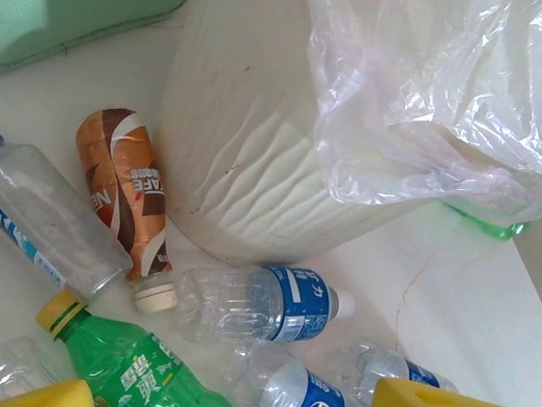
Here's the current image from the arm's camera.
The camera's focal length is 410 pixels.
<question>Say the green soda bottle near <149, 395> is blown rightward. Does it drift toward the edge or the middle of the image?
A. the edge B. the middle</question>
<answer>B</answer>
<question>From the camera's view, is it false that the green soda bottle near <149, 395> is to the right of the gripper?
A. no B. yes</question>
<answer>B</answer>
